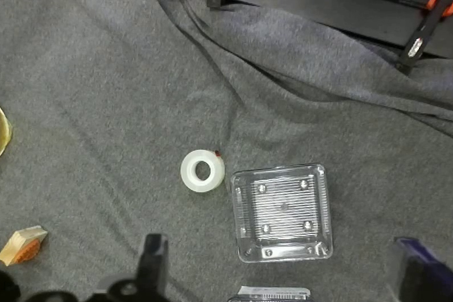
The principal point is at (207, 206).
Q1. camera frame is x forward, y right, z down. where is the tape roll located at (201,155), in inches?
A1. (20.5, -0.2, -2.5)

